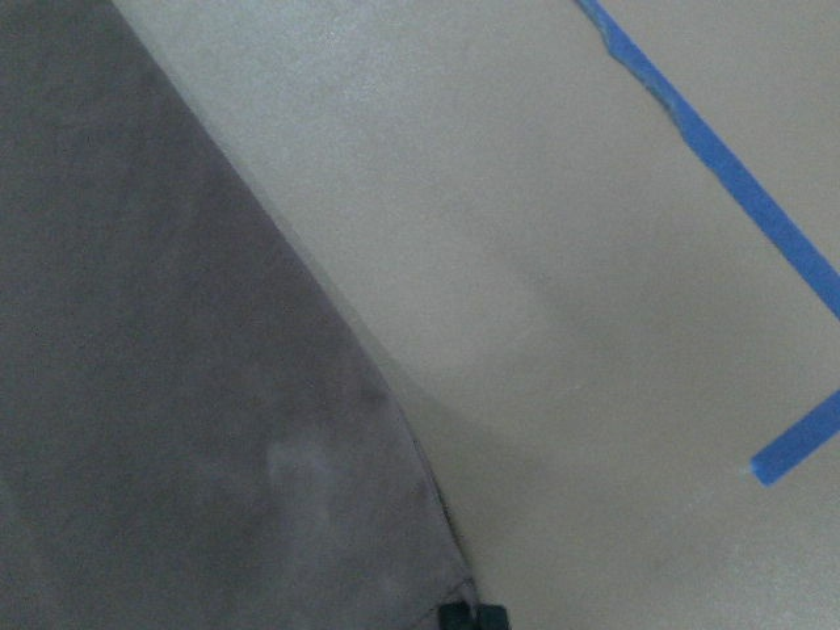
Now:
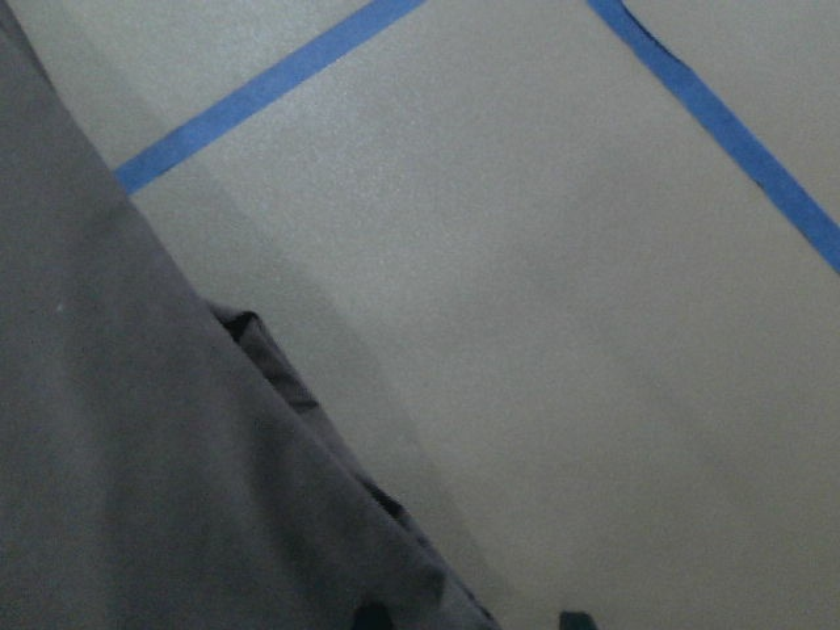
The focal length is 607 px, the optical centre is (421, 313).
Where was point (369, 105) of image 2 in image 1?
out of view
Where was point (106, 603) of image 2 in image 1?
out of view
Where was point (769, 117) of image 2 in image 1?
out of view
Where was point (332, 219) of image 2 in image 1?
out of view
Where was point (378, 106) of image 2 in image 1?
out of view
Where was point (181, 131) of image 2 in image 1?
out of view
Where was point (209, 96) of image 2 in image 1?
out of view
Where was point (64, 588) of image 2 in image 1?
out of view
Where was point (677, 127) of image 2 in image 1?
out of view
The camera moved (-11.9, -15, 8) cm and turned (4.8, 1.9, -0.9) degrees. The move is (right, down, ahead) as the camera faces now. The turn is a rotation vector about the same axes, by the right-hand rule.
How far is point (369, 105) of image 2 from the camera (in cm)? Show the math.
Match in image 1: out of view, so can't triangulate
Estimated depth ≈ 18.5 cm
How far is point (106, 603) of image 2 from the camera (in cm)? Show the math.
Match in image 1: out of view, so can't triangulate
Estimated depth ≈ 15.4 cm
